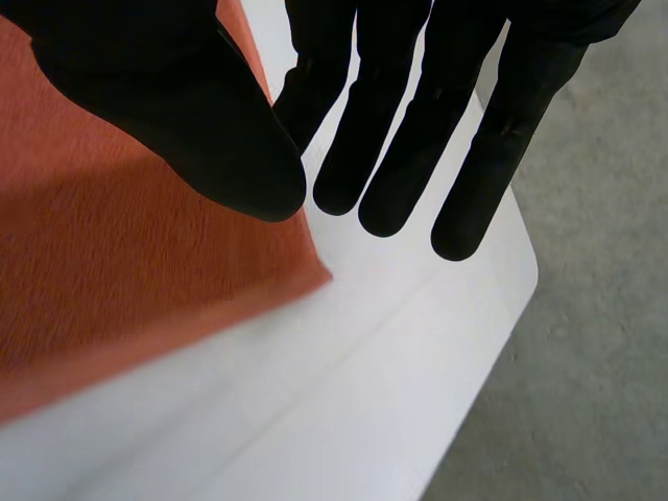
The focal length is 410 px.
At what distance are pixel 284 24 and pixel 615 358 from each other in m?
0.650

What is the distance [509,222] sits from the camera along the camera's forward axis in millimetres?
574

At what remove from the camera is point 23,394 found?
15.6 centimetres

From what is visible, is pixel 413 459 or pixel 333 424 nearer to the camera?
pixel 333 424

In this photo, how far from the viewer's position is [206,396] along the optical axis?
206mm

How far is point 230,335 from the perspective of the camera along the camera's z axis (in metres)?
0.223

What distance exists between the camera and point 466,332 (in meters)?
0.409

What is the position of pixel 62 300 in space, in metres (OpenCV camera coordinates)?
(-0.113, 0.022, 0.171)

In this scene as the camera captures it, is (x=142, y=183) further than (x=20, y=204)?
Yes

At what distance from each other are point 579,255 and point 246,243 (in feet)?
1.784

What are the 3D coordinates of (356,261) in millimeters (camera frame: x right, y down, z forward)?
(20, 11, 311)

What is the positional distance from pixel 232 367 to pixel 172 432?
42mm

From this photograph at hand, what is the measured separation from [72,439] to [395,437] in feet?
0.697

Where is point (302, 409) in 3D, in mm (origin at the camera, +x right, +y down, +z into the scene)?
(-17, 97, 245)

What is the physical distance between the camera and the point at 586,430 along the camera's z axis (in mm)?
681

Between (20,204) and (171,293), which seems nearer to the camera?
(20,204)

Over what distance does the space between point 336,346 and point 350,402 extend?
1.52 inches

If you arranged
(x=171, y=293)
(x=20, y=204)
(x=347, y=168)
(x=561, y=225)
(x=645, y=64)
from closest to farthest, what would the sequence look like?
(x=347, y=168) → (x=20, y=204) → (x=171, y=293) → (x=645, y=64) → (x=561, y=225)

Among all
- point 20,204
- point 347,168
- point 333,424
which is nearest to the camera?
point 347,168

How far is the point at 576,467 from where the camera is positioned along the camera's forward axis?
2.342 feet

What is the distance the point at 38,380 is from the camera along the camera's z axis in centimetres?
16.0

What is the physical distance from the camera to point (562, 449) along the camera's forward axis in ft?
2.362

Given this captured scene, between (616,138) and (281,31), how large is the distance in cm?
45.8
